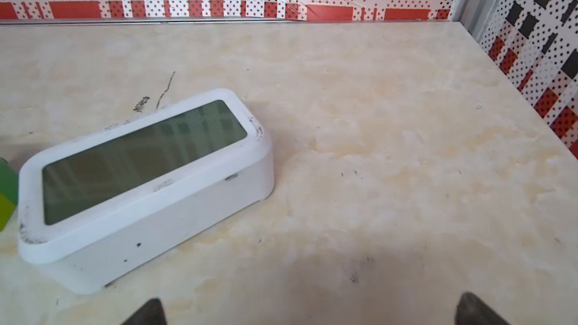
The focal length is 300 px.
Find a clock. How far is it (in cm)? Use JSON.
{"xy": [145, 187], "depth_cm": 15.6}
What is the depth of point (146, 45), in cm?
34.4
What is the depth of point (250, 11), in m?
0.439
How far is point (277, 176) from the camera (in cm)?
22.4
